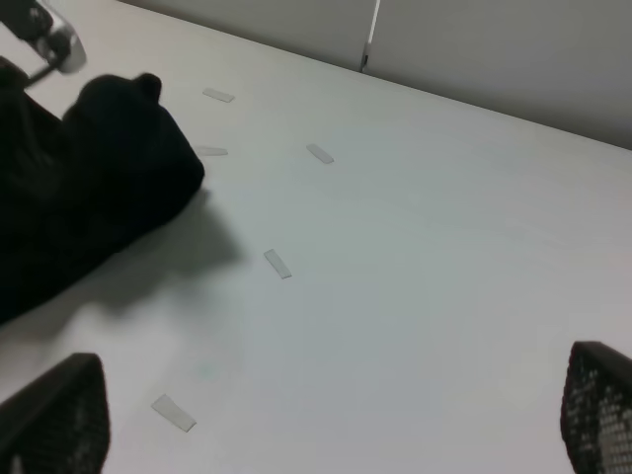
I need to know: is the surface at (95, 50) nearer the camera than the surface at (528, 454) is? Return a boolean.
false

I need to know: is the surface at (254, 97) nearer the camera than the surface at (208, 372) is? Return a boolean.
false

I need to know: is the surface at (323, 127) nearer the camera than the surface at (386, 310) is? Return a boolean.
false

Estimate the distance from the camera to the surface at (232, 203).
roughly 0.519 metres

How distant is the surface at (323, 127) from the surface at (254, 97)?
roughly 0.084 metres

Taking depth into account, what's the distance between the surface at (386, 310) and the surface at (208, 372)?
roughly 0.146 metres

